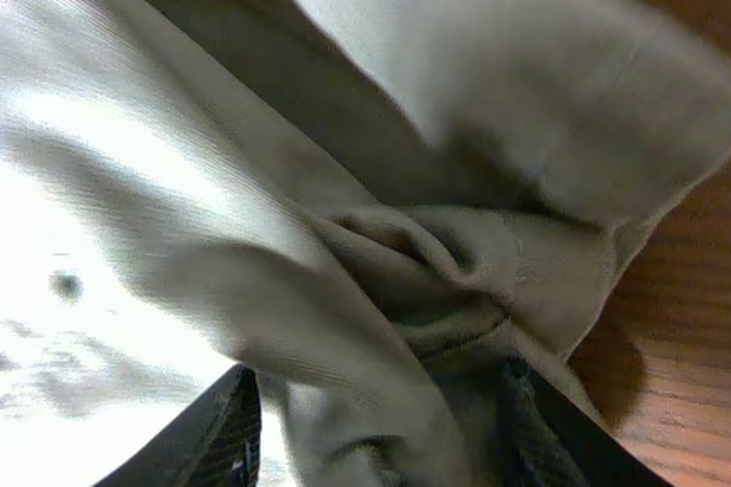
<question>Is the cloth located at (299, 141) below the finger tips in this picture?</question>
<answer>nope</answer>
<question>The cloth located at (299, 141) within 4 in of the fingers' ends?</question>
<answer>yep</answer>
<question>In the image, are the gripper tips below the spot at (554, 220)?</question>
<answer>yep</answer>
